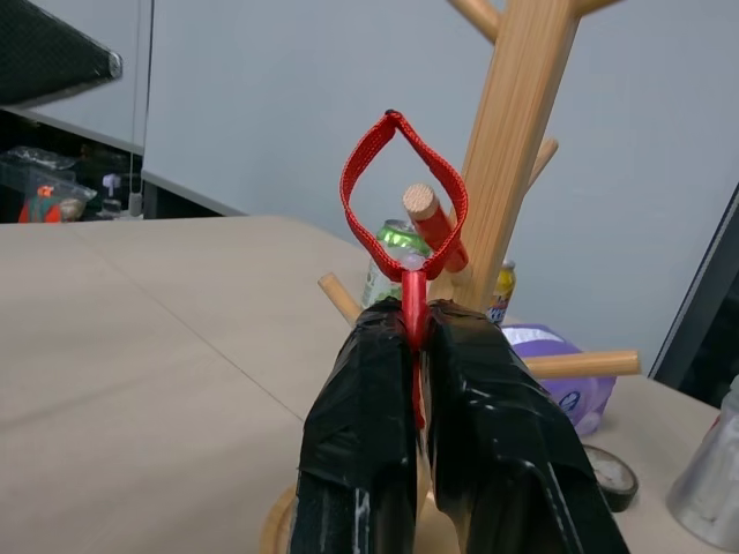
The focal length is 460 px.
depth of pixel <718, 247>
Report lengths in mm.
Seen from the camera, pixel <718, 247> lies at a depth of 654 mm.

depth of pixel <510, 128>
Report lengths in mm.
Seen from the camera, pixel <510, 128> lies at a depth of 156 mm.

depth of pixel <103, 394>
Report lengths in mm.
Seen from the camera, pixel <103, 394> lies at a depth of 329 mm.

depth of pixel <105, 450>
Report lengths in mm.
Seen from the camera, pixel <105, 450> lies at a depth of 279 mm.

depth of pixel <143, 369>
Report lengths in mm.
Seen from the camera, pixel <143, 369> lies at a depth of 363 mm.

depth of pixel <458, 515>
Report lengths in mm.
Seen from the camera, pixel <458, 515> lies at a depth of 66 mm.

